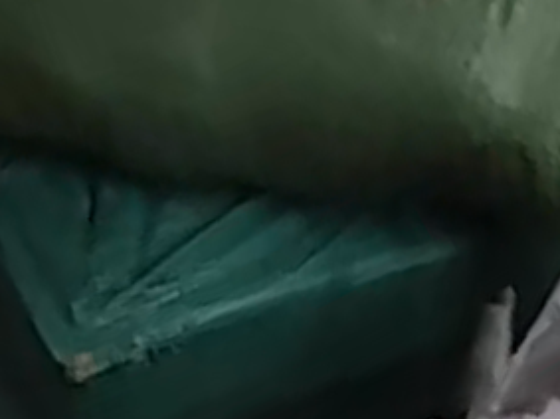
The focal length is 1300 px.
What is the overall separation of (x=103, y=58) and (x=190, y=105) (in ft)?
0.272

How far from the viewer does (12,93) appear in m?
1.091

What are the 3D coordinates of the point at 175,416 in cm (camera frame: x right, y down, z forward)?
(-9.8, 19.2, 123.5)

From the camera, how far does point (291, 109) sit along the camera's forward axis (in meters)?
1.091

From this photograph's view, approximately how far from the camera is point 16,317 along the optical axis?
1.176 meters

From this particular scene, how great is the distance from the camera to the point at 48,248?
3.801 feet

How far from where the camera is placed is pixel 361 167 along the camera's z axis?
111.1cm

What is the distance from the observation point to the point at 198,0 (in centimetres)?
107.0

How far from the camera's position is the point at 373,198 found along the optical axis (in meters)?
1.121

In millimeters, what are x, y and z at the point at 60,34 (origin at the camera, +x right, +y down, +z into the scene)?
(-181, -145, 1077)

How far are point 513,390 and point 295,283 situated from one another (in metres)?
0.835

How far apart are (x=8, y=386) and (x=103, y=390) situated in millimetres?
89

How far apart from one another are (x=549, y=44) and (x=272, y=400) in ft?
1.418

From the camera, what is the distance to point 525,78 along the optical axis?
3.369ft

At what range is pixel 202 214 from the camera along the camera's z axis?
1.137m

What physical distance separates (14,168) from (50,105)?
0.225 ft

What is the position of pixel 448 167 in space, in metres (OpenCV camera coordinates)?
(0.141, -0.036, 1.086)
